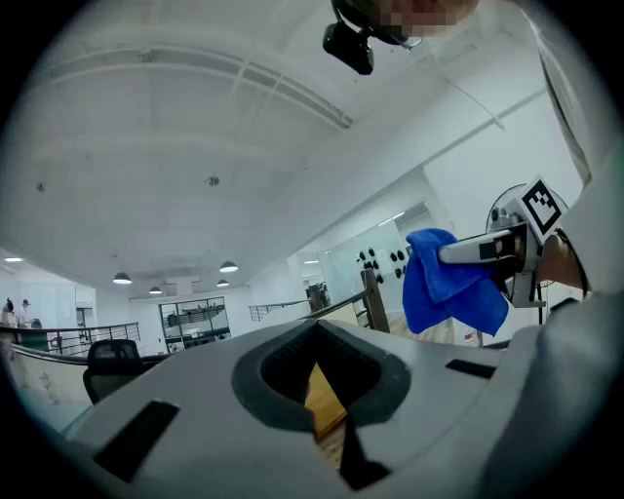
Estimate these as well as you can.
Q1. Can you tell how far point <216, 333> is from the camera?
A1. 490.3 cm.

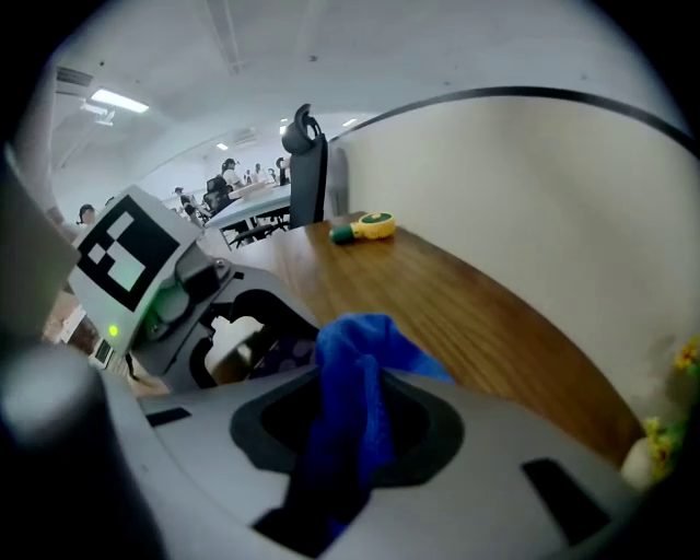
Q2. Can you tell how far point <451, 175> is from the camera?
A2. 22.2 cm.

